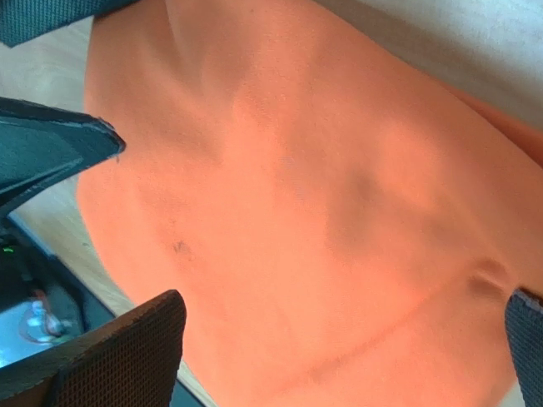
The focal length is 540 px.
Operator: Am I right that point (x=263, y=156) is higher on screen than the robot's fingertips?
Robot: yes
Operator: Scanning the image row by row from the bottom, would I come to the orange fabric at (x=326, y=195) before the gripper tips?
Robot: no
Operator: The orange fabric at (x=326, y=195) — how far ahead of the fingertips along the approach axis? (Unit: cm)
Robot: 4.3 centimetres
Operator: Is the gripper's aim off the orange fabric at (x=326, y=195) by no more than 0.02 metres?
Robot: yes
